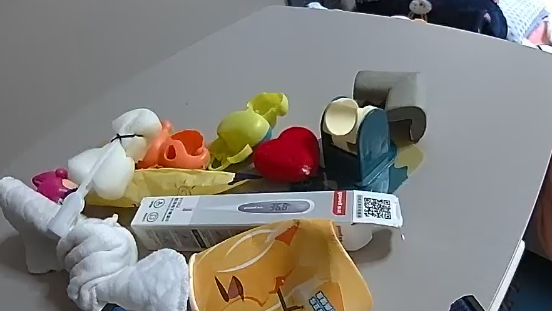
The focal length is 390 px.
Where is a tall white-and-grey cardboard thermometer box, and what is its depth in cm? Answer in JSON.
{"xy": [179, 222], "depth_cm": 22.6}
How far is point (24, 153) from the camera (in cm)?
40.7
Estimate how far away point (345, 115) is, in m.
0.245
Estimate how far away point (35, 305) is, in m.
0.229
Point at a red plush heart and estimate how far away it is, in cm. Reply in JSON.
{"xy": [290, 157], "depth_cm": 26.0}
